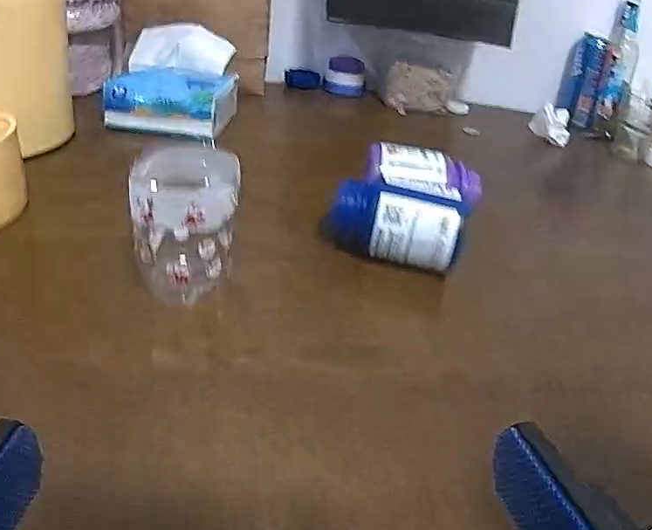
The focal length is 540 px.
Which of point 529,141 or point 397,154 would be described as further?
point 529,141

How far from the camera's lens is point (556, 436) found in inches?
11.60

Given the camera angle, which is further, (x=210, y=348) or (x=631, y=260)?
(x=631, y=260)

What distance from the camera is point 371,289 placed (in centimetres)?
38.8

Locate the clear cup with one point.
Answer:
(184, 227)

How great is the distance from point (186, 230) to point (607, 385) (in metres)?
0.300

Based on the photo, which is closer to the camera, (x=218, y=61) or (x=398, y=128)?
(x=218, y=61)

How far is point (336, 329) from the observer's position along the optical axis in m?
0.347

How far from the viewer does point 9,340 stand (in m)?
0.290

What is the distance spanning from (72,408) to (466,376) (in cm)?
23.5

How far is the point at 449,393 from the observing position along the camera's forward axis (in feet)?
1.028

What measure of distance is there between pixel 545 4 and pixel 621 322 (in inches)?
23.54

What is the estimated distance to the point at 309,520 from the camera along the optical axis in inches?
9.16

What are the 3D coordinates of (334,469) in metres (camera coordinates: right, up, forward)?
(0.006, -0.103, 0.259)

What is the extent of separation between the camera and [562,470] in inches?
3.44

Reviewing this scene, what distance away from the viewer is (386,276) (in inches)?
15.91

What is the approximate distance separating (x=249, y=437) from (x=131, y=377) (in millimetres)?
78

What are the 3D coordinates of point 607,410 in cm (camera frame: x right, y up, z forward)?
(19.0, -9.5, 31.6)
